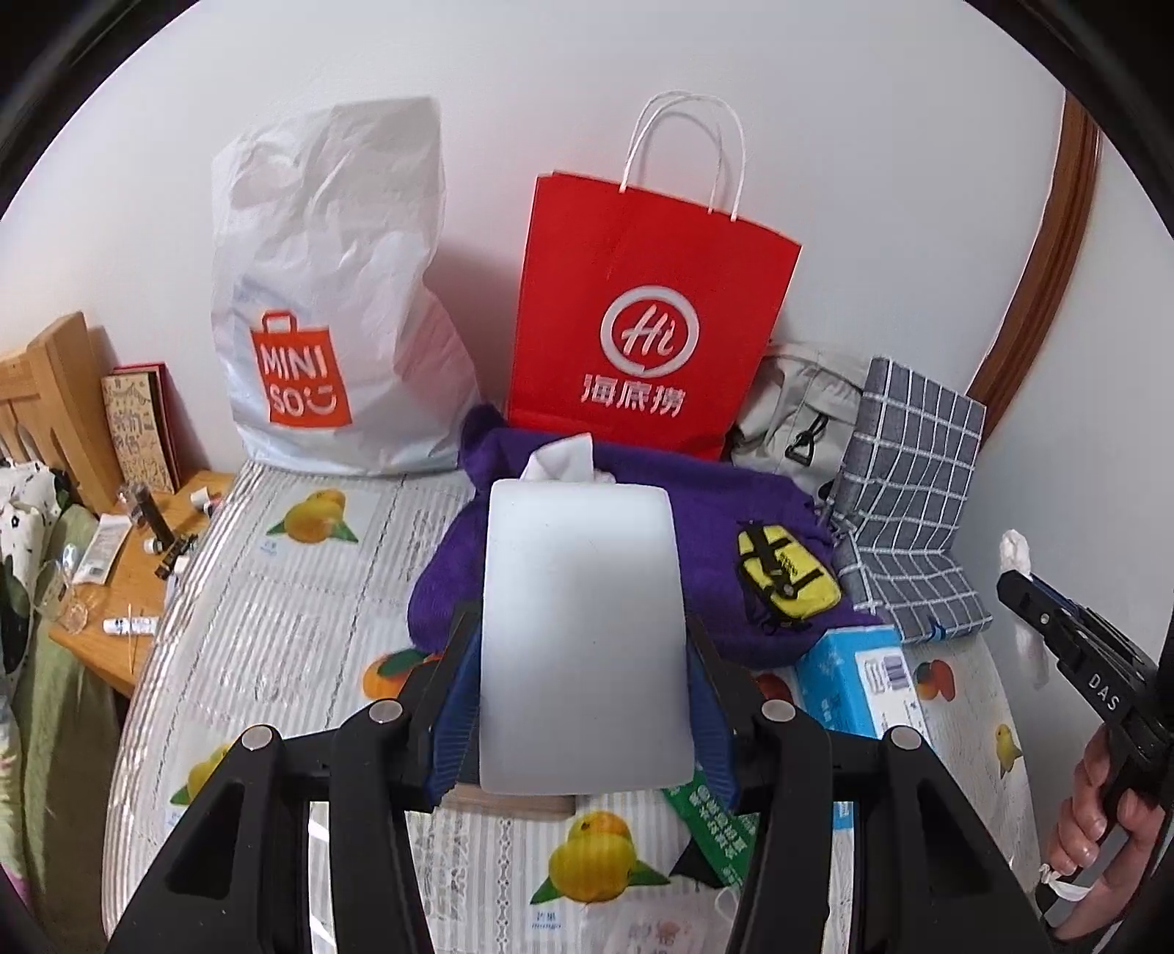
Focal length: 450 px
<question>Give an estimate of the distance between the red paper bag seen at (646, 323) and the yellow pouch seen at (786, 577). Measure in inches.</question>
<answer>9.9 in</answer>
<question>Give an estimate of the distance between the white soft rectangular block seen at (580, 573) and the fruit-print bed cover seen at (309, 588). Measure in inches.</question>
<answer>11.3 in</answer>
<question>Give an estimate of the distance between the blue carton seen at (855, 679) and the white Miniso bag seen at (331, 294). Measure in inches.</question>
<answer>18.0 in</answer>
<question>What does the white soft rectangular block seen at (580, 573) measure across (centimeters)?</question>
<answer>5.1 cm</answer>
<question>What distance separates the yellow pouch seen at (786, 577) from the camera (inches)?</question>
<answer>14.4 in</answer>
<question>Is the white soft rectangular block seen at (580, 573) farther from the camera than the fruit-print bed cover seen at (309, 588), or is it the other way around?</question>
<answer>the fruit-print bed cover</answer>
